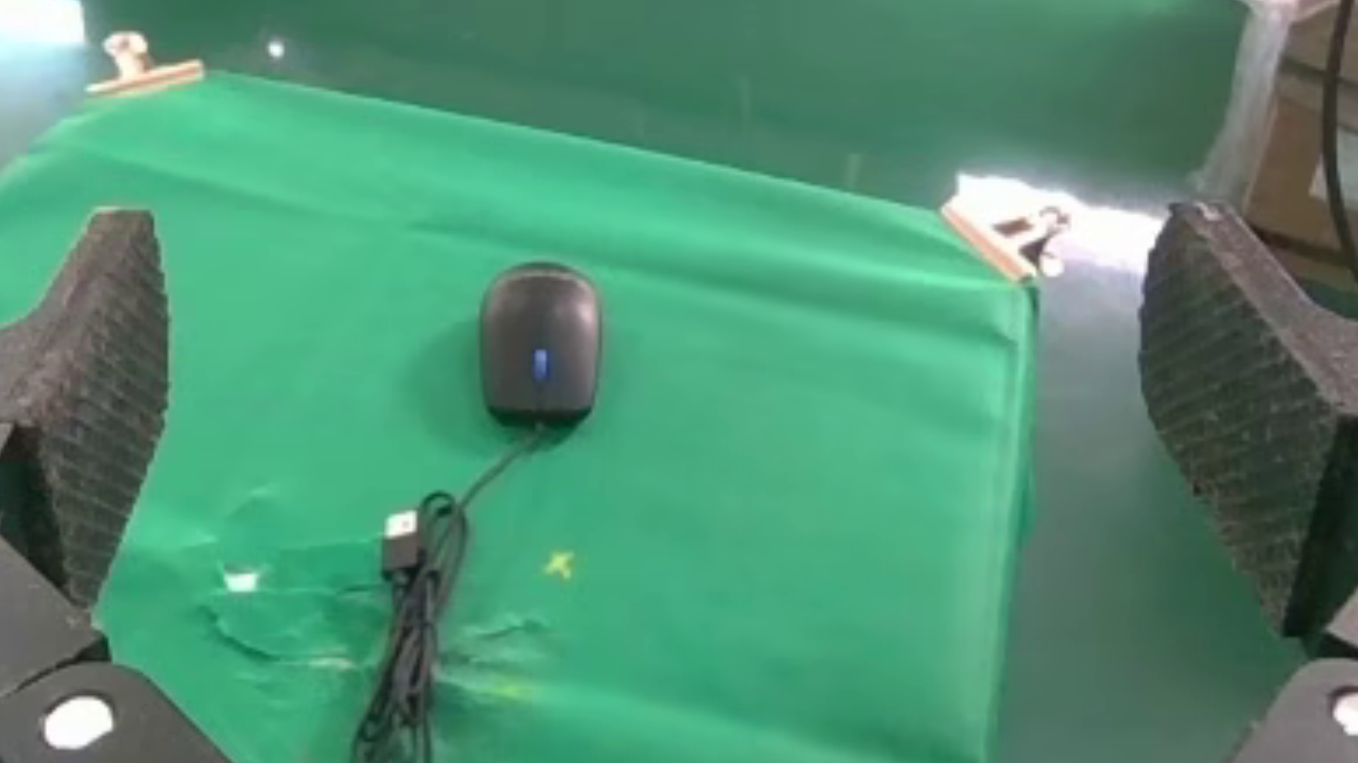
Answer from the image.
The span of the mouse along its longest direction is 3 in.
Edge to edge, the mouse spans 2 in.
